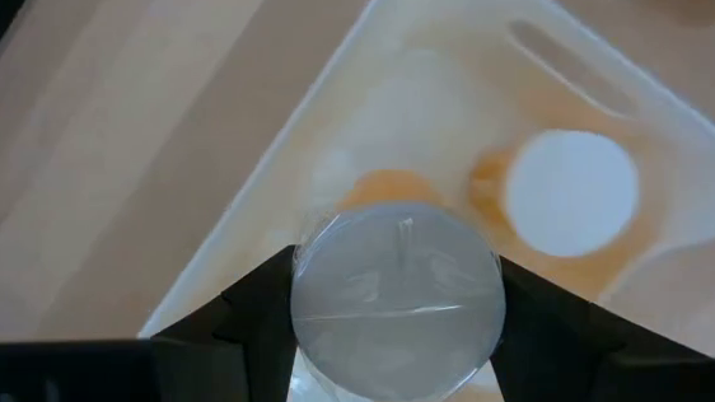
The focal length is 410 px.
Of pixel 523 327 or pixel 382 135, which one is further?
pixel 382 135

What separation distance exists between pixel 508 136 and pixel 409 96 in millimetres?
55

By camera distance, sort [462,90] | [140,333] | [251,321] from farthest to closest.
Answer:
[140,333]
[462,90]
[251,321]

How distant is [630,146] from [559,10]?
78 mm

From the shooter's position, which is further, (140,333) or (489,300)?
(140,333)

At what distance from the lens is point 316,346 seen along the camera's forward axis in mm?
86

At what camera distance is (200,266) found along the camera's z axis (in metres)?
0.222

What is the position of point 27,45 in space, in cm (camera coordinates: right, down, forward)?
(-17.4, -8.2, 21.5)

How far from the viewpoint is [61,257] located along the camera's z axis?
225 millimetres

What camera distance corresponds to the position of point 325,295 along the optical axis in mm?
85

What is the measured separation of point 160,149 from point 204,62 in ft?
0.168

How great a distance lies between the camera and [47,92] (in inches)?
8.54

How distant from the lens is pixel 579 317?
67mm

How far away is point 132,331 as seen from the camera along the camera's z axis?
0.747 feet

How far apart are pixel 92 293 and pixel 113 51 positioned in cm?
13.1

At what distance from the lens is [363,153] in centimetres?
21.1

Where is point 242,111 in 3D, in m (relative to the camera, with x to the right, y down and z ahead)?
(-0.060, -0.047, 0.215)

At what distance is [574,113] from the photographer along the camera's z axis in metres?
0.207

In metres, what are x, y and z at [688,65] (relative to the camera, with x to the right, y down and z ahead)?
(0.166, -0.068, 0.203)

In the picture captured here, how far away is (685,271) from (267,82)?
23.9cm

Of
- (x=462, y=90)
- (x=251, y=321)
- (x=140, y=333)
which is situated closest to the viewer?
(x=251, y=321)

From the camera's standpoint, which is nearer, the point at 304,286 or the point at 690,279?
the point at 304,286

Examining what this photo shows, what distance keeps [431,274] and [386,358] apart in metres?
0.020
